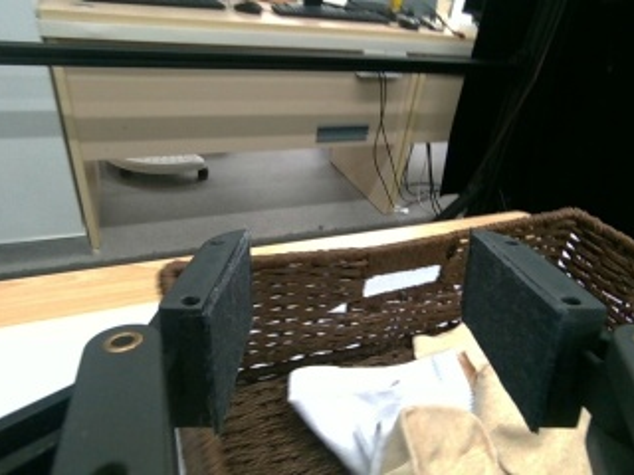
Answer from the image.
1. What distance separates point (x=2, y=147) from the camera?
roughly 1.152m
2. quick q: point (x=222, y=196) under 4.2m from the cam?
yes
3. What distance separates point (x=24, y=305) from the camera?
roughly 0.398m
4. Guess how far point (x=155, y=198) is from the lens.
roughly 1.741m
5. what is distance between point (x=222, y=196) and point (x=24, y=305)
roughly 1.456m
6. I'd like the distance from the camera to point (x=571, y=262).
roughly 0.413m
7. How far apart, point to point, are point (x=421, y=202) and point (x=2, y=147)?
roughly 1.572m
